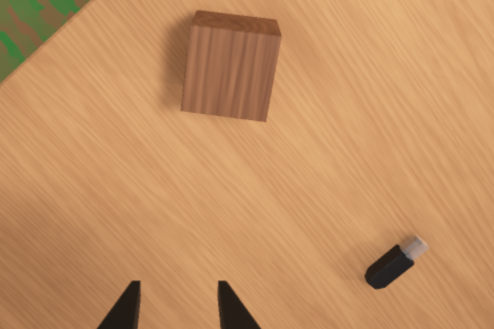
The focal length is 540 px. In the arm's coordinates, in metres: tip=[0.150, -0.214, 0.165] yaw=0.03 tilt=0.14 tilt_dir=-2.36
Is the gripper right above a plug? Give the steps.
Plug: pixel (395, 263)
Where the gripper would land: (209, 105)
Gap right in the picture ~ 0.135 m
Gap up in the picture ~ -0.125 m
Picture right, in the arm's axes = (cos(yaw), sin(yaw)) = (cos(0.03), sin(0.03)) = (1.000, 0.030)
Picture up, in the arm's axes = (-sin(yaw), cos(yaw)) = (-0.030, 1.000)
Move = gap right * picture right + gap up * picture up = 0.135 * (1.000, 0.030) + (-0.125) * (-0.030, 1.000) = (0.139, -0.121) m
New position = tip + move = (0.150, -0.214) + (0.139, -0.121) = (0.289, -0.335) m
Distance to move = sqrt(0.139**2 + (-0.121)**2) = 0.184 m
Lined up (within 0.02 m)? 0.184 >= 0.02, so no
